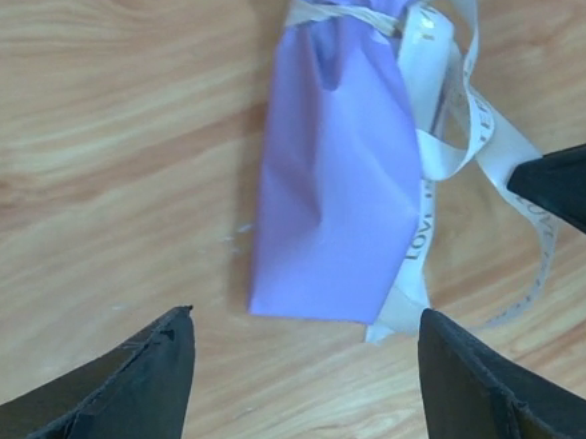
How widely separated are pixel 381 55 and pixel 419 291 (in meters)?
0.13

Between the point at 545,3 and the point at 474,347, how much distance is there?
342 mm

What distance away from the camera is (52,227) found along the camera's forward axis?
30.0 centimetres

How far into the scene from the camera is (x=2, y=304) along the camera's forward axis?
0.29m

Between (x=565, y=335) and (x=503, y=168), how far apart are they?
15.9cm

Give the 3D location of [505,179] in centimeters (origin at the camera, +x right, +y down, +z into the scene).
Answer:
(9.9, -1.8, 26.6)

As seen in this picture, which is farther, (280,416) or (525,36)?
(525,36)

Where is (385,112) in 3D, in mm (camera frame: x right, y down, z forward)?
(43, -49, 271)

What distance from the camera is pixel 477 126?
0.879 feet

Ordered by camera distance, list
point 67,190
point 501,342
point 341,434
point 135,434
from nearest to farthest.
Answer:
point 135,434 → point 67,190 → point 341,434 → point 501,342

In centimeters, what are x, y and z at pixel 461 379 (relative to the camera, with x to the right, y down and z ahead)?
(3.1, 3.0, 10.4)

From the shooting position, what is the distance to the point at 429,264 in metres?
0.35

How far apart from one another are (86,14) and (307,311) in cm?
19.6

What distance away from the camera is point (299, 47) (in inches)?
11.61

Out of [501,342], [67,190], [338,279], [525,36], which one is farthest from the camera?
[525,36]

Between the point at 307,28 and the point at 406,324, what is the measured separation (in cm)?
16.5

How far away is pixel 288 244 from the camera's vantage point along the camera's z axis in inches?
11.14

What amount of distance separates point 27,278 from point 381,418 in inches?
8.21

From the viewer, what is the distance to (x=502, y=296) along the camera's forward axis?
0.35 metres

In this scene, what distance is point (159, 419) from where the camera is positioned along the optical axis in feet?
0.37

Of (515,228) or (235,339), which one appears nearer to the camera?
(235,339)

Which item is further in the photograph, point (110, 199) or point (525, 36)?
point (525, 36)

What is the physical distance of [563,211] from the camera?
25.3 cm
